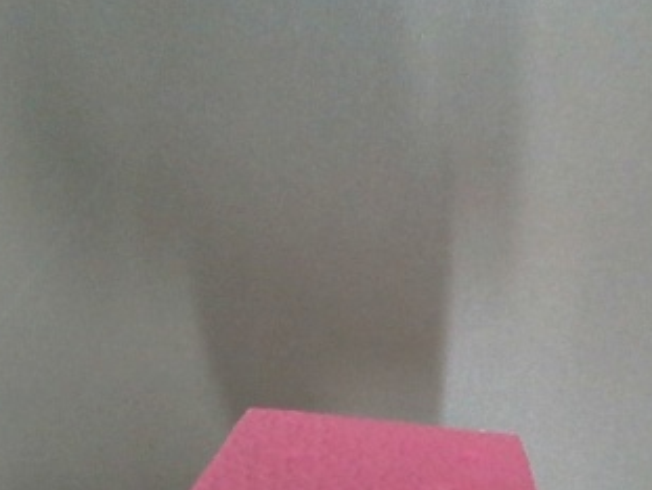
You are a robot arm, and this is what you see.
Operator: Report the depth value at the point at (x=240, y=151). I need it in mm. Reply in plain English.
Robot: It's roughly 243 mm from the lens.
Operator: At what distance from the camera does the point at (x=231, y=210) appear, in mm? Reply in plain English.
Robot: It's 244 mm away.
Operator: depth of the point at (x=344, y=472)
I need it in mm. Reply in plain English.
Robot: About 138 mm.
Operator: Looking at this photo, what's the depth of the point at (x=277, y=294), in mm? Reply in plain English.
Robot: Somewhere near 246 mm.
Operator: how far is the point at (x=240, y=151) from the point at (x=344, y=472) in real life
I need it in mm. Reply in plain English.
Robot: Roughly 127 mm.
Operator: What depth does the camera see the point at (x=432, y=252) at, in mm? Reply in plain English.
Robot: Roughly 241 mm from the viewpoint.
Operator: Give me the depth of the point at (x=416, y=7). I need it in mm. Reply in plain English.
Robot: It's 236 mm away.
